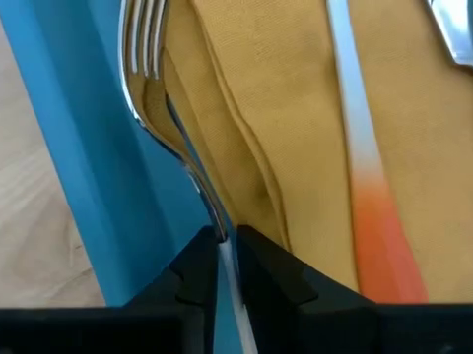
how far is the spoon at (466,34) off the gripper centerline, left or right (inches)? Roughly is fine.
Right by 3 in

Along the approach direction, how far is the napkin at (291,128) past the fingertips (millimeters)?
Approximately 7 mm

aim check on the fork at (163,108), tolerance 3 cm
No

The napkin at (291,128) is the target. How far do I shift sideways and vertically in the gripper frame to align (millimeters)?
Right by 21 mm, up by 36 mm

